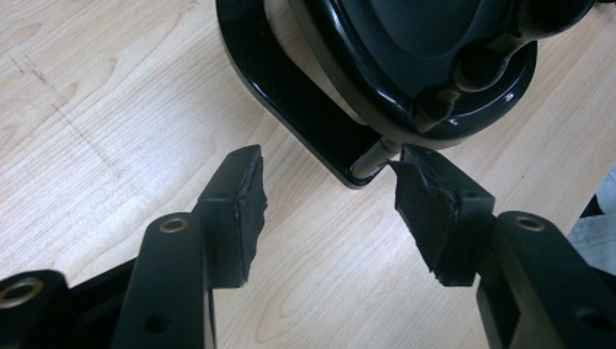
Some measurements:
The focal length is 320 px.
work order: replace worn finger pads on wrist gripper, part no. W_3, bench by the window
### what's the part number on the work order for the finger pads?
part no. W_3

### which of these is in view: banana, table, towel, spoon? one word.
table

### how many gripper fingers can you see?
two fingers

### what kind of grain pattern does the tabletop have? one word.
wood

### How far does the camera sit from the point at (9, 213)?
Around 20.5 centimeters.

